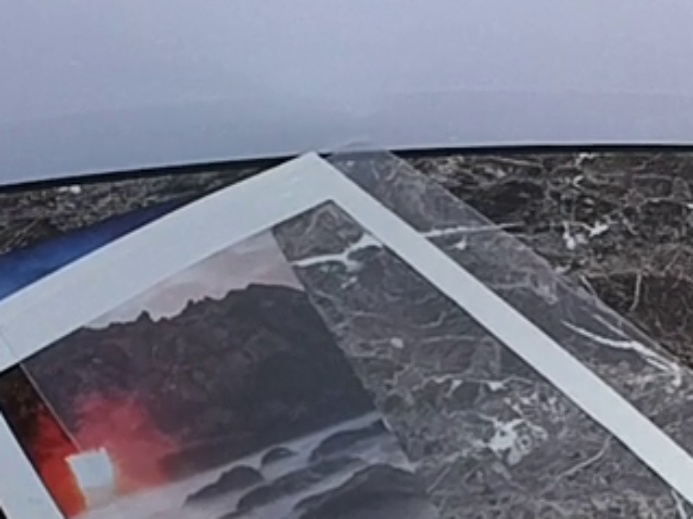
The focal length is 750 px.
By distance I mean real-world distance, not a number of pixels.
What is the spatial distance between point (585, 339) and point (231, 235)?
0.751 ft

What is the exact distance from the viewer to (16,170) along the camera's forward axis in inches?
20.69

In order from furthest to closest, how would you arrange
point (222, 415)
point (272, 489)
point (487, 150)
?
point (487, 150)
point (222, 415)
point (272, 489)

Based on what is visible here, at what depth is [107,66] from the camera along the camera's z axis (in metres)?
0.486

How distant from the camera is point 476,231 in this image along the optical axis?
1.617ft

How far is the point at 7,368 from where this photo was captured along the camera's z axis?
0.387 meters

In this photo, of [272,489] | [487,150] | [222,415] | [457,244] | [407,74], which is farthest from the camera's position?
[487,150]

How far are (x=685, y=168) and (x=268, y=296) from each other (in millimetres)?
362

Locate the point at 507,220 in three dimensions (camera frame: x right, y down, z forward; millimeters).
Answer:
(110, -27, 504)

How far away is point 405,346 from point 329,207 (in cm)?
12.5

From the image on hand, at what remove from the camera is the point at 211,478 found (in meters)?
0.348

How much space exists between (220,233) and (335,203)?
0.082 m

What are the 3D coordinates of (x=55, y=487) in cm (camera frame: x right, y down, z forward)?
(-14.4, 11.1, 33.7)

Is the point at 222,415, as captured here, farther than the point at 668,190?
No

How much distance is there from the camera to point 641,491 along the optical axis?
35.7 centimetres

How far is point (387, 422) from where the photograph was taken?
379mm

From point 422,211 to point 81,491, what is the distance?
285 mm

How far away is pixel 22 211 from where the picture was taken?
0.488 metres

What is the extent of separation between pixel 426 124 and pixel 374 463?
296 millimetres

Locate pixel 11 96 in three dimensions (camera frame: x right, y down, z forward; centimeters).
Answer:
(-23.5, -11.9, 48.6)

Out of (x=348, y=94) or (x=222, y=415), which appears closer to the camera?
(x=222, y=415)

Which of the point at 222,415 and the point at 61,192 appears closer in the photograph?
the point at 222,415

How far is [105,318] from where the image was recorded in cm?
41.5
